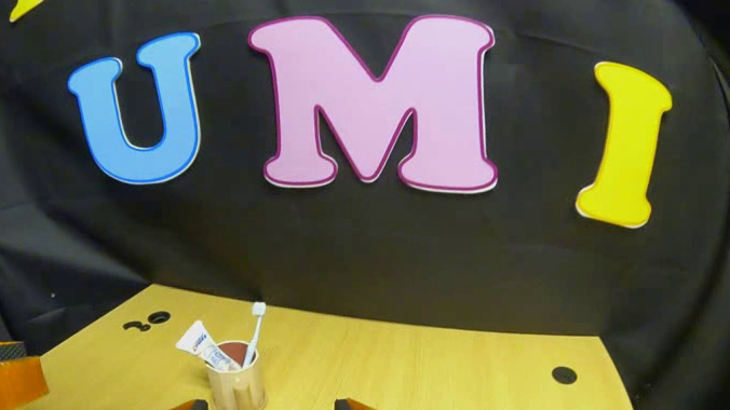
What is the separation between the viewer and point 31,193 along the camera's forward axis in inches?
23.79

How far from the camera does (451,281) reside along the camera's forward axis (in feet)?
1.916

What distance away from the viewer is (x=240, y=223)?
605 mm

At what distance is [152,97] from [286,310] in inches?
21.96

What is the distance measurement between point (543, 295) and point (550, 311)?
4.7 cm

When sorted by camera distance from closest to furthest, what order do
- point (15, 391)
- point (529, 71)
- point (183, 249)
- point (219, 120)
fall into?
point (15, 391)
point (529, 71)
point (219, 120)
point (183, 249)

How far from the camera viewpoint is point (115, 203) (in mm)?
625

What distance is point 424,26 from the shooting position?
0.444 metres

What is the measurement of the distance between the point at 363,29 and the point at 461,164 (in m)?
0.264

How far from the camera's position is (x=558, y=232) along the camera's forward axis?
51.9 centimetres

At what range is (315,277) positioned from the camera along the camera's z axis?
2.084 ft

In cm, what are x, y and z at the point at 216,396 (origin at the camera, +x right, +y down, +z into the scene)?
(-18.7, 29.3, 36.7)

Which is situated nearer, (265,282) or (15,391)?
(15,391)

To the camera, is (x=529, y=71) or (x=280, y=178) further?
(x=280, y=178)

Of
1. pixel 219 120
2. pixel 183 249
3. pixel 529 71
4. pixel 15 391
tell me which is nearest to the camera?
pixel 15 391

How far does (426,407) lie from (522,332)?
292 millimetres

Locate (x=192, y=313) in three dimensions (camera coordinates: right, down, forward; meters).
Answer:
(-0.375, 0.271, 0.661)

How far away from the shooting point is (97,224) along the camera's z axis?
0.656 meters

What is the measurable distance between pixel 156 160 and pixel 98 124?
0.163 metres

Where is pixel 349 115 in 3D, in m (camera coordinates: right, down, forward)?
(-0.017, -0.149, 0.501)

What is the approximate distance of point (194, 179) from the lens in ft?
1.879

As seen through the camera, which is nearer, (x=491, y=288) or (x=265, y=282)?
(x=491, y=288)

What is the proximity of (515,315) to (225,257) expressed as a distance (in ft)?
1.953
